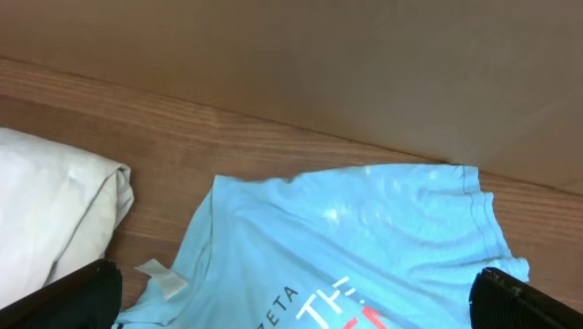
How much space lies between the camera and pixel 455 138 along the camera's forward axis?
38.9cm

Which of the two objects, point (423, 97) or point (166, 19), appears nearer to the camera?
point (166, 19)

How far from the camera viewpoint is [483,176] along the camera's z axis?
46.3 centimetres

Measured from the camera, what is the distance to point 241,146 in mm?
444

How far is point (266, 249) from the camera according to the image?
39.9 cm

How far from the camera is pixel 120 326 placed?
360 mm

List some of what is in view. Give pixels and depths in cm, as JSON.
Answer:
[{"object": "brown wall", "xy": [298, 34], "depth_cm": 28.2}]

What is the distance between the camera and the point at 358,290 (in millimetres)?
402

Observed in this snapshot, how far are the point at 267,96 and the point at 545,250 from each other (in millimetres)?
376

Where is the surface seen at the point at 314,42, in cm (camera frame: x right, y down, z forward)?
(1.8, -9.6, 28.7)

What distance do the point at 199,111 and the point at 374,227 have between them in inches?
9.87

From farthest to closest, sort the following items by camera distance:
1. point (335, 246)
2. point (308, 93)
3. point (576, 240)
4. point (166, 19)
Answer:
point (576, 240)
point (335, 246)
point (308, 93)
point (166, 19)

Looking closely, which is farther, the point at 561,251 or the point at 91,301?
the point at 561,251

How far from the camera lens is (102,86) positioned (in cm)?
45.1

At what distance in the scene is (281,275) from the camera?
396mm

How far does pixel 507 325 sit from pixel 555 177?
0.439m

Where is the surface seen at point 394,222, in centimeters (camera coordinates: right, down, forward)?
(11.9, 6.6, 42.9)

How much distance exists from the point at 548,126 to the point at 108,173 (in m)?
0.405
